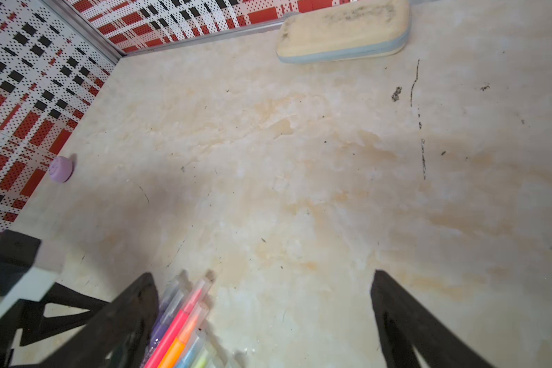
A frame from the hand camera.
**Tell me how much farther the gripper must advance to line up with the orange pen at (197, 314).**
Roughly 90mm ahead of the tips.

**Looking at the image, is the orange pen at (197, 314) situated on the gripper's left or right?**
Left!

